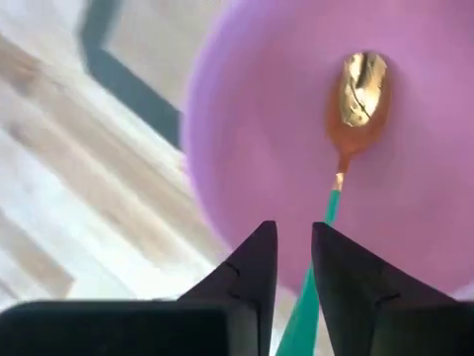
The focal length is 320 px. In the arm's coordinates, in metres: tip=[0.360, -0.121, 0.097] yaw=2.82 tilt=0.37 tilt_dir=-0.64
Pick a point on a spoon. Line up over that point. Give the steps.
Spoon: at (361, 94)
Spot straight below the gripper: (337, 173)
Offset right in the image ≈ 0.013 m
Offset up in the image ≈ 0.047 m
Image right, in the arm's axes = (cos(yaw), sin(yaw)) = (cos(2.82), sin(2.82)) = (-0.949, 0.316)
Image up, in the arm's axes = (-sin(yaw), cos(yaw)) = (-0.316, -0.949)
Move = offset right × image right + offset up × image up = 0.013 × (-0.949, 0.316) + 0.047 × (-0.316, -0.949) = (-0.027, -0.040) m
New position = tip + move = (0.360, -0.121) + (-0.027, -0.040) = (0.333, -0.161) m
Distance to move = √((-0.027)² + (-0.040)²) = 0.048 m
Already lined up (within 0.02 m)? 0.048 ≥ 0.02, so no
